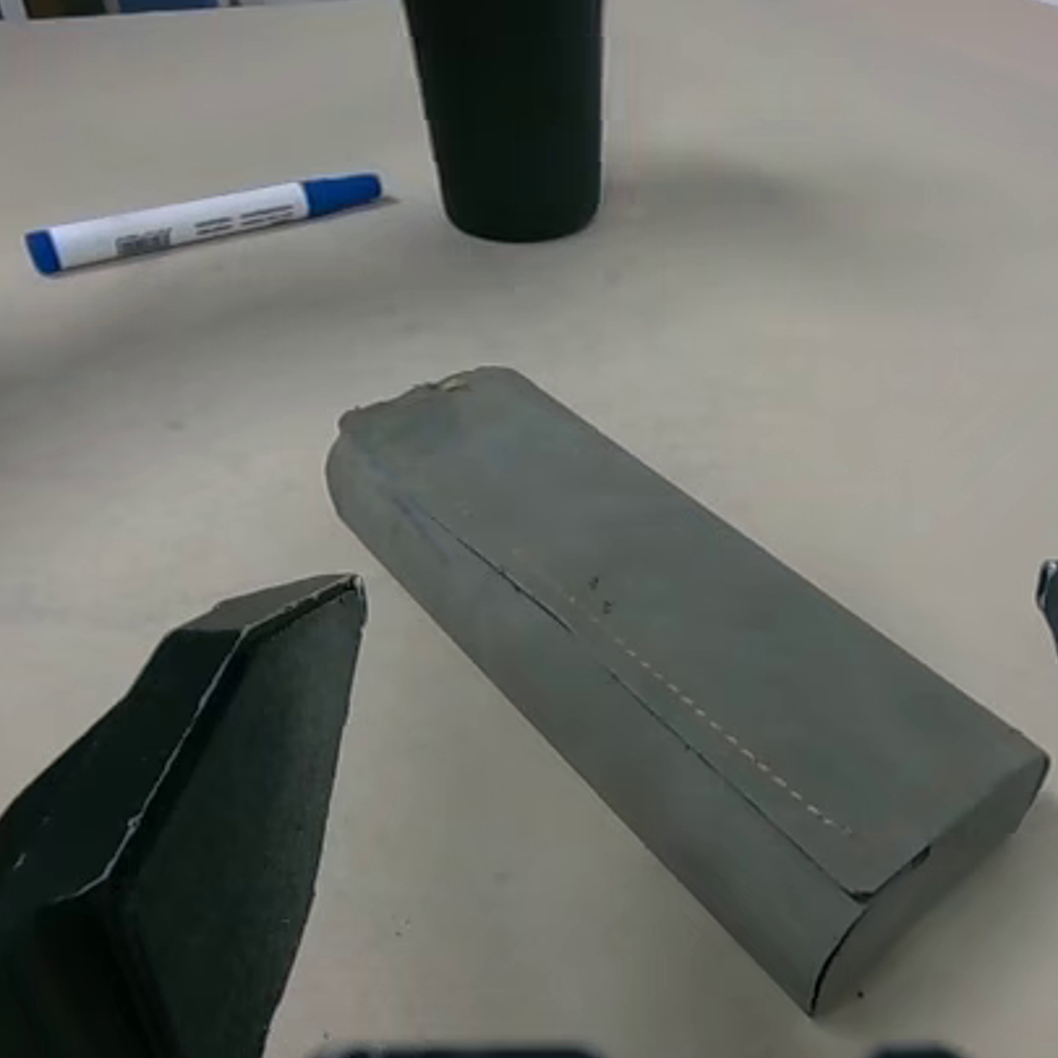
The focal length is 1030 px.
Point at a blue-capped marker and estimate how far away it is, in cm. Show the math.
Pixel: (142, 233)
Edge pixels: (29, 255), (380, 185)
Size in the image = √((380 − 29)² + (255 − 185)²) = 358 px
Actual size ≈ 12.4 cm
Depth = focal length × actual size / size in the image = 1030 × 12.4 / 358 = 35.7 cm
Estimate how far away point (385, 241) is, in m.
0.363
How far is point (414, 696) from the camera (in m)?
0.204
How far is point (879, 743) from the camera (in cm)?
16.2
